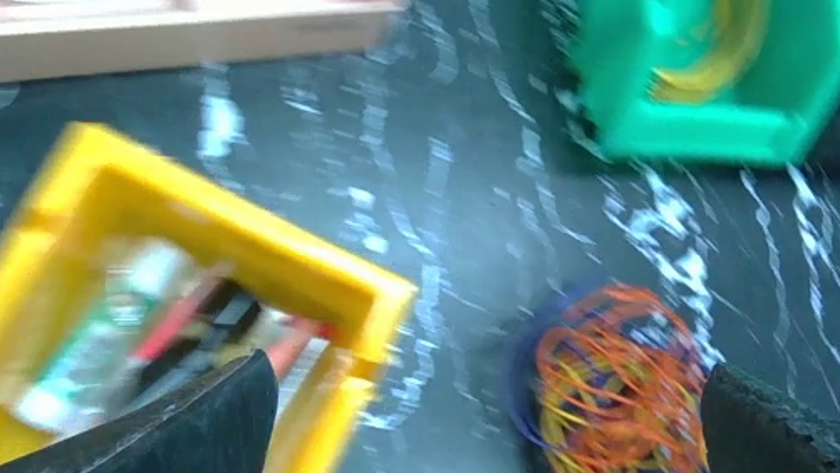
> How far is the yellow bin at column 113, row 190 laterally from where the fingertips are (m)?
0.13m left
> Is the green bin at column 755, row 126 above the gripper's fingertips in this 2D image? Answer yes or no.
yes
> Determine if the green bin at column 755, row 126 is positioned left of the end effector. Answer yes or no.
no
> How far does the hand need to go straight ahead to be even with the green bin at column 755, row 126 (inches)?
9in
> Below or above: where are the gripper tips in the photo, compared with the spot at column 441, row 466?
above
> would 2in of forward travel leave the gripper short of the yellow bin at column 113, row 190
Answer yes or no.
yes
